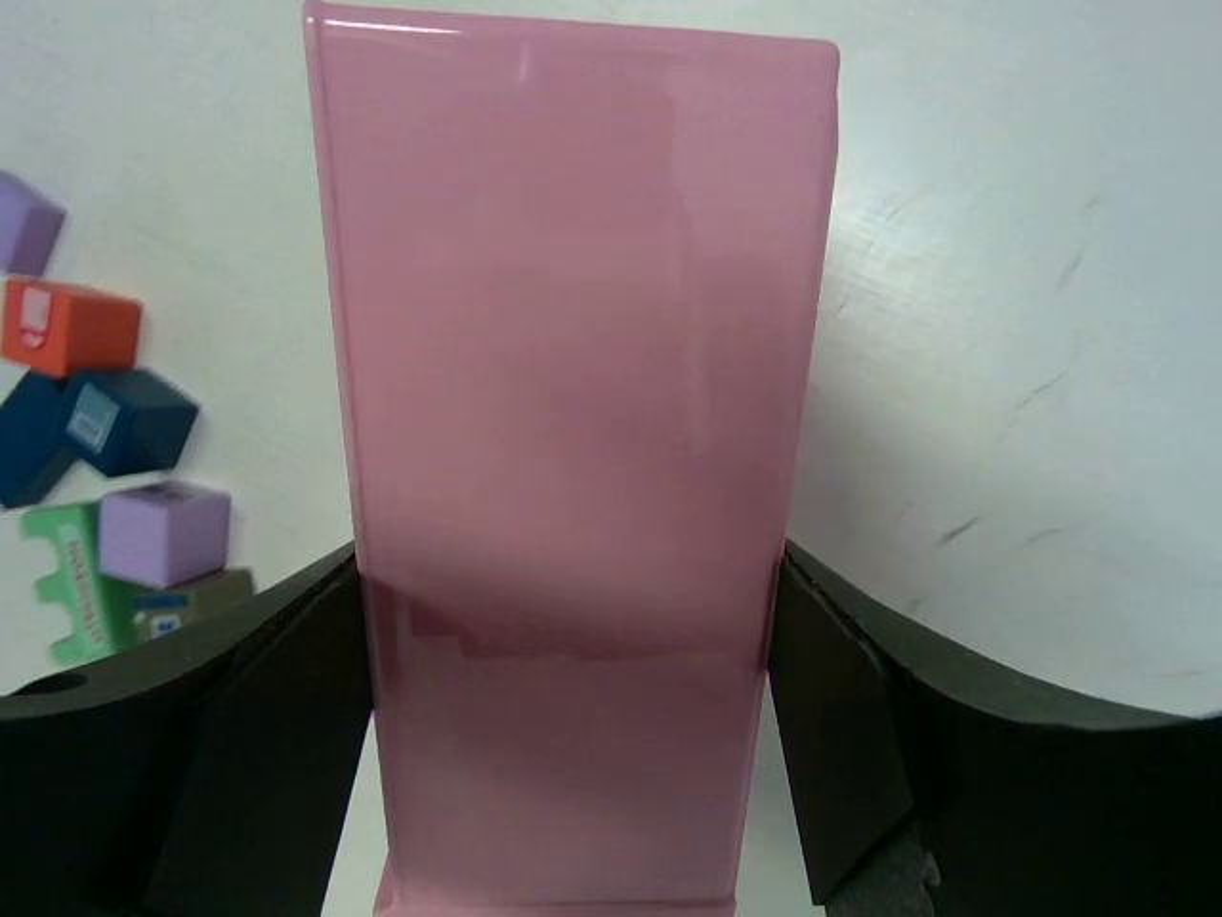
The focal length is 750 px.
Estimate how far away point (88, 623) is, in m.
0.271
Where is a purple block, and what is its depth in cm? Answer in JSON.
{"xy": [163, 533], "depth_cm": 25.9}
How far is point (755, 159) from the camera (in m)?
0.100
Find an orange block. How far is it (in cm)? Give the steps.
Pixel: (65, 329)
Edge pixels: (62, 376), (76, 285)
Span in the image = sqrt((76 - 62)^2 + (376 - 285)^2) = 92 px
Real span: about 3.2 cm
Depth = focal length * real span / span in the image = 750 * 3.2 / 92 = 26.1 cm
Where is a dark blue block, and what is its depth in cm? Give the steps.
Pixel: (128, 421)
Edge pixels: (128, 371), (132, 473)
Span in the image = sqrt((132 - 128)^2 + (473 - 371)^2) = 102 px
Real span: about 3.7 cm
Depth = focal length * real span / span in the image = 750 * 3.7 / 102 = 27.2 cm
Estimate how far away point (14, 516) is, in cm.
31.2
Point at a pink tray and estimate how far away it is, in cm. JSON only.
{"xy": [575, 211], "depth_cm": 10.2}
